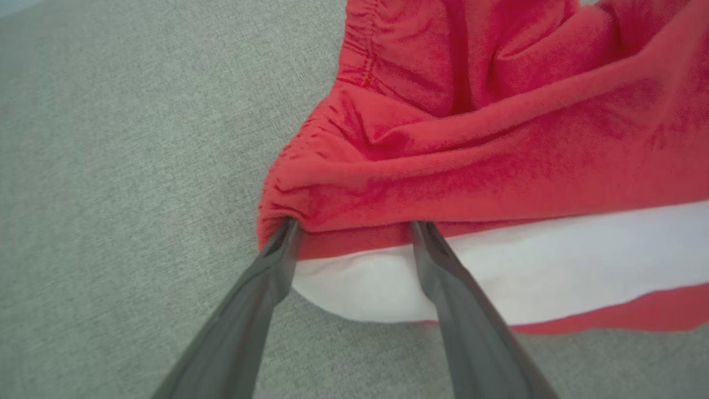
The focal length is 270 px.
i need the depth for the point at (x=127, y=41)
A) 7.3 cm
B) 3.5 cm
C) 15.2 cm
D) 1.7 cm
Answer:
C
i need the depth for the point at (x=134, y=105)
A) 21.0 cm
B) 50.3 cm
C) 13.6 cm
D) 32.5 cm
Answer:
C
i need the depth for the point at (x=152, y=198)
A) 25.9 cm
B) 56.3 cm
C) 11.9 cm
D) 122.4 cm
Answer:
C
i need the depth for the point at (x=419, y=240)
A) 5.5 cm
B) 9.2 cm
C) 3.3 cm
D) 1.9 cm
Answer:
B
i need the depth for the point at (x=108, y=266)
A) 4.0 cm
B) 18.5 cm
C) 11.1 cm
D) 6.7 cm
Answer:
C
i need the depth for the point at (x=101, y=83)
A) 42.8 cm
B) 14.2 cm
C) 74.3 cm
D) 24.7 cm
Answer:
B
